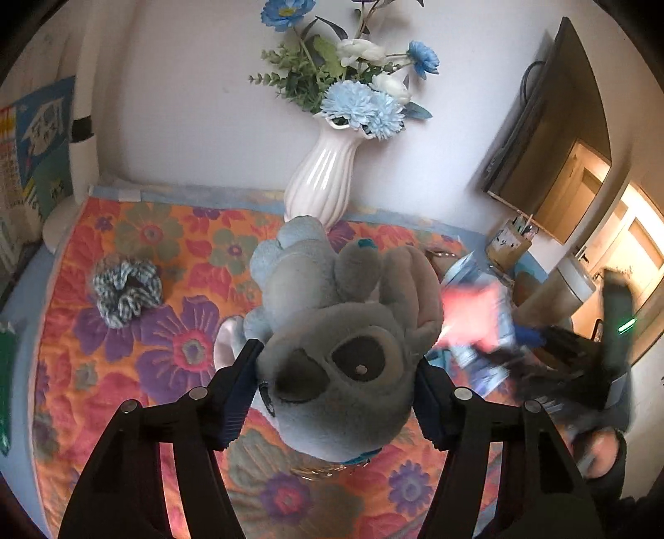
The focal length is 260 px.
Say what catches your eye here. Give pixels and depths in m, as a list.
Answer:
- blue-and-white checked fabric scrunchie (126, 290): 0.176 m
- grey-and-pale-blue plush toy (332, 331): 0.090 m

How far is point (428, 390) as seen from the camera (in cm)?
7.7

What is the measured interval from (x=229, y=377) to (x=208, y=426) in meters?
0.022

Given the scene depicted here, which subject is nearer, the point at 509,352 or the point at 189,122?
the point at 509,352

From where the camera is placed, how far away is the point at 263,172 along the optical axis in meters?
0.393

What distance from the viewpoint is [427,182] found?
1.684 ft

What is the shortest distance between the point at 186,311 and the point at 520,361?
29.8cm

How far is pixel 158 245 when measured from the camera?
0.824 ft

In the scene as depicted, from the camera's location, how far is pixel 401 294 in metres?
0.106

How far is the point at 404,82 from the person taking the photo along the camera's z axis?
0.324 metres

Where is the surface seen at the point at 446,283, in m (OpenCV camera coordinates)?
(0.099, 0.006, 0.199)

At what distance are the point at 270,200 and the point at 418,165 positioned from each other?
1.020 feet

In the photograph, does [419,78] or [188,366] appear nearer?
[188,366]

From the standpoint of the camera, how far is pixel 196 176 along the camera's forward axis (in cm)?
35.4

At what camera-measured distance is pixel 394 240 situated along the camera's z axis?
0.444m

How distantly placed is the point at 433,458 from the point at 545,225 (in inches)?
33.91

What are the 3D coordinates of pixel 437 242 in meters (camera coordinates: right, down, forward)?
(0.232, -0.075, 0.507)
